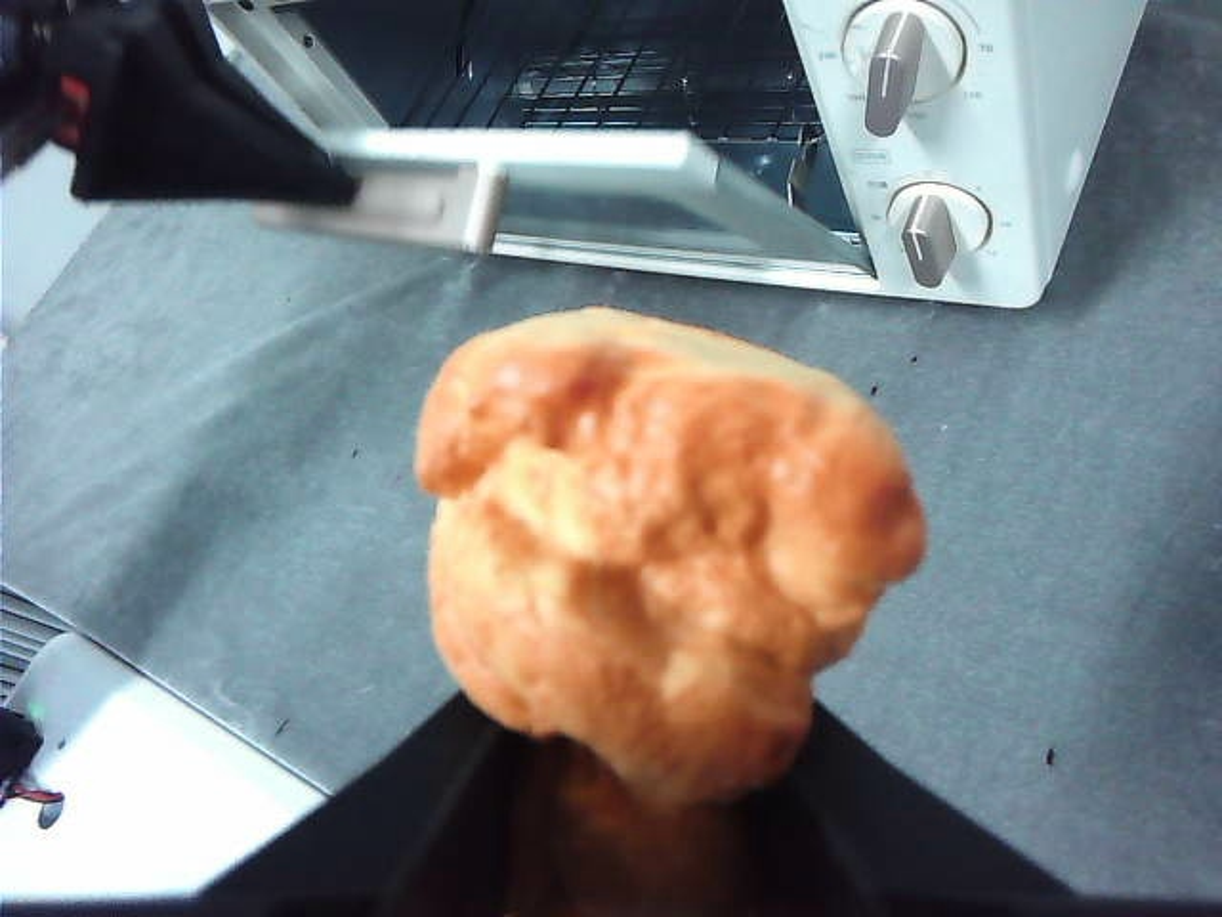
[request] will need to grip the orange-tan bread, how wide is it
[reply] 0.047m.
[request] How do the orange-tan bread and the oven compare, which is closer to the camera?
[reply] The orange-tan bread.
